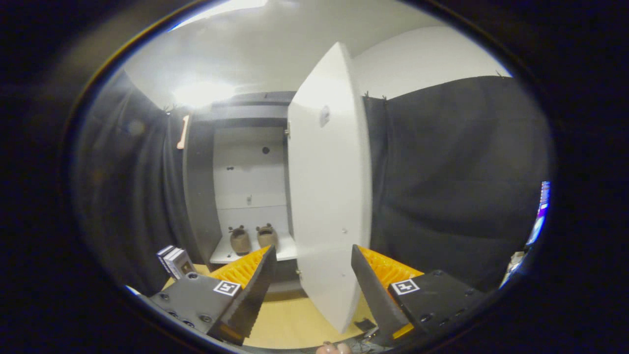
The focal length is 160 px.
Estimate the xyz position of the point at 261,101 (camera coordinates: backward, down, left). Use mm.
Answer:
(-434, -303, 185)

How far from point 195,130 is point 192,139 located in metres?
0.05

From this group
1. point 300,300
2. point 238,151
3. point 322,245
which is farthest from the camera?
point 238,151

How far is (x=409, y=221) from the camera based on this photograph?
92.4 cm

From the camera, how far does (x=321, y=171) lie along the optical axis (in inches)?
11.31

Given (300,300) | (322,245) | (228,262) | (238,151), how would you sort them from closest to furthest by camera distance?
1. (322,245)
2. (228,262)
3. (300,300)
4. (238,151)

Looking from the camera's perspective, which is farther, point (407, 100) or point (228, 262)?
point (407, 100)

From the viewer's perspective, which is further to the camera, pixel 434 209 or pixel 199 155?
pixel 434 209

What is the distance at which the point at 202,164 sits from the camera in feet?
1.67

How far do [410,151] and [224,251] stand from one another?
3.898ft

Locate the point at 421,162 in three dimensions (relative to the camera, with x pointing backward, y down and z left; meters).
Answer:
(-0.844, -0.152, -0.637)

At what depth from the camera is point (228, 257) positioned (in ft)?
1.50

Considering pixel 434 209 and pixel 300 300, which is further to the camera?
pixel 434 209

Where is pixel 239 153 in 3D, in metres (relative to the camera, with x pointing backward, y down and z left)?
(-0.719, -0.169, 0.395)

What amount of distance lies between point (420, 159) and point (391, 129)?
1.174ft

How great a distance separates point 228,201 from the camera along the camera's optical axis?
694 millimetres

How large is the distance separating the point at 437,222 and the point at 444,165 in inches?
14.84

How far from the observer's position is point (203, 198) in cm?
51.1

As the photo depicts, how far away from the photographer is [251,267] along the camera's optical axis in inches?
3.82

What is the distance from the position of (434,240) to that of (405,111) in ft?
3.23

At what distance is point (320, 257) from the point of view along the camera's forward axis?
0.33 meters

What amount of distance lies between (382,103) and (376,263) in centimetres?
132.1

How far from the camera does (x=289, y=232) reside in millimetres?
768
